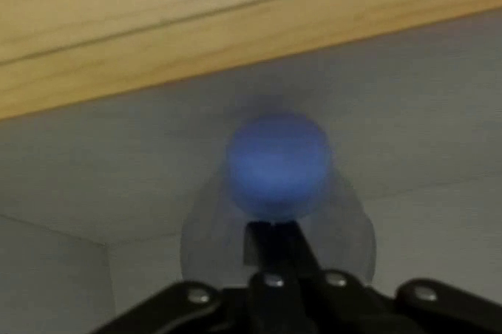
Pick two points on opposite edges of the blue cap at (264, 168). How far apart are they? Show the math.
Real size ≈ 3.2 cm
Edge pixels: (228, 170), (331, 165)
Size in the image = √((331 − 228)² + (170 − 165)²) = 103 px
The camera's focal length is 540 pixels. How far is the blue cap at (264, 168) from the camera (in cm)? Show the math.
Depth = focal length × real size / size in the image = 540 × 3.2 / 103 = 16.8 cm
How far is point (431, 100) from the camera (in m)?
0.193
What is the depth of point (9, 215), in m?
0.264
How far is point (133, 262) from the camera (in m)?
0.411
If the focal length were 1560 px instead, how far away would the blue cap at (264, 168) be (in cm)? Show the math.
Depth = focal length × real size / size in the image = 1560 × 3.2 / 103 = 48.5 cm
